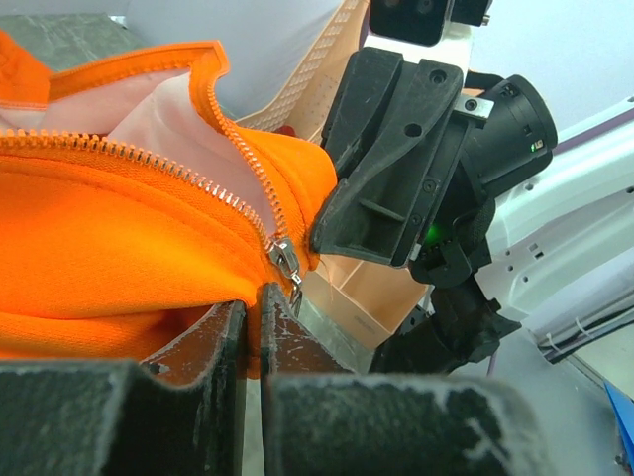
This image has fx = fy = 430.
Can you tell how far the metal slider @ (x=285, y=256) is from the camera (centimetres)? Reply in plain English.
From where the picture was taken, the metal slider @ (x=285, y=256) is about 14.3 centimetres away.
Which would the camera see as farther away: pixel (x=574, y=444) or pixel (x=39, y=59)? Reply in plain English.
Between pixel (x=574, y=444) and pixel (x=39, y=59), the more distant from the lens is pixel (x=574, y=444).
As seen in the photo, which lies farther from the camera: pixel (x=562, y=37) or pixel (x=485, y=175)? Reply in plain English.
Of pixel (x=562, y=37) and pixel (x=485, y=175), the one farther from the camera is pixel (x=562, y=37).
How much farther into the scene does pixel (x=633, y=369) lie than pixel (x=569, y=442) (centimetres)? Reply in plain English.
Relative to the camera, pixel (x=633, y=369) is deeper than pixel (x=569, y=442) by 31.2 centimetres.
Give me the depth of pixel (x=249, y=82). (Unit: centimetres) Reply in plain English.
The camera is separated from pixel (x=249, y=82) by 77.9 centimetres.
Length of the straight line joining pixel (x=249, y=82) and the metal slider @ (x=285, y=256) (centimetres)? Reply in plain English.
Going straight from pixel (x=249, y=82) to the metal slider @ (x=285, y=256) covers 71.0 centimetres.
Between pixel (x=39, y=59) and pixel (x=562, y=37), how far is it (centimetres)? Reply in plain English.
Pixel (x=39, y=59) lies at a distance from pixel (x=562, y=37) of about 71.7 centimetres.
